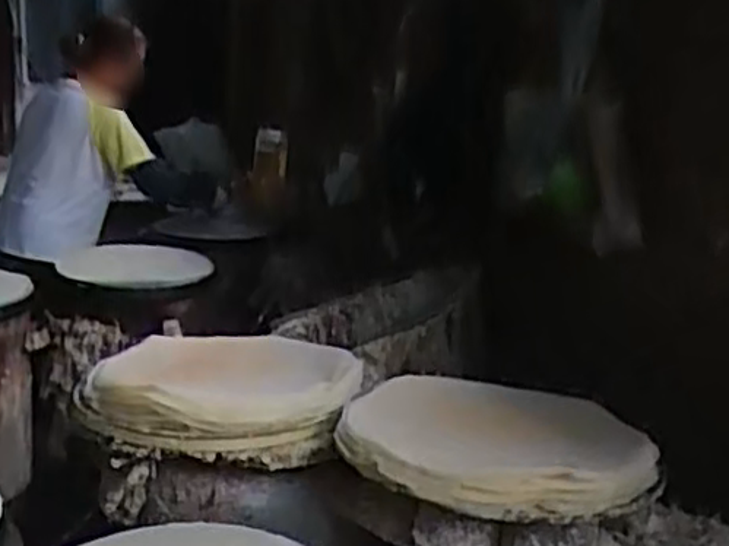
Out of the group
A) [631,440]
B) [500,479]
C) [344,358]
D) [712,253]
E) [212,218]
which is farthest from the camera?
[212,218]

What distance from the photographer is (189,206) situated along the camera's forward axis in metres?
2.745

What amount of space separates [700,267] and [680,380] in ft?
0.747

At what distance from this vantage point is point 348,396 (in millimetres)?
1210

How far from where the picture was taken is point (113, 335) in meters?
2.143

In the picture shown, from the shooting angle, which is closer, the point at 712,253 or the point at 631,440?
the point at 631,440

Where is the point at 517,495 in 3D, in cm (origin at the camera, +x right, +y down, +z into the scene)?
(15.7, 22.9, 94.3)

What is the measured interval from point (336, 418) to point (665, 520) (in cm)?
42.4

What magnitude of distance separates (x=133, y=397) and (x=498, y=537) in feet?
1.575

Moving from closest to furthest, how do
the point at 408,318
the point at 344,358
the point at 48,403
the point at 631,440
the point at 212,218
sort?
the point at 631,440 → the point at 344,358 → the point at 408,318 → the point at 48,403 → the point at 212,218

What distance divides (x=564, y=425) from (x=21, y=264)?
166.7 centimetres

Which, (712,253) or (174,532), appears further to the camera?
(712,253)

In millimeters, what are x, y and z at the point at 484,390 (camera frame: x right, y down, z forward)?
(166, 163, 1273)

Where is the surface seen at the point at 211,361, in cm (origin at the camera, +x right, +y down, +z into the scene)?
(-22.9, 13.2, 137.9)

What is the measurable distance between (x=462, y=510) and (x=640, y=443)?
25.6 centimetres

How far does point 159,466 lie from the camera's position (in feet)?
3.802

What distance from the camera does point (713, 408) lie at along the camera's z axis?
1.642 m

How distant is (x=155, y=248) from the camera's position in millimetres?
2582

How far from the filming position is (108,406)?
1158mm

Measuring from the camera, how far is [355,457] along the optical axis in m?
1.042

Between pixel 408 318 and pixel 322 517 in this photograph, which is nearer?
pixel 322 517

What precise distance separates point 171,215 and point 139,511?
1668 mm

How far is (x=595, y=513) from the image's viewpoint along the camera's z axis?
95.0 cm
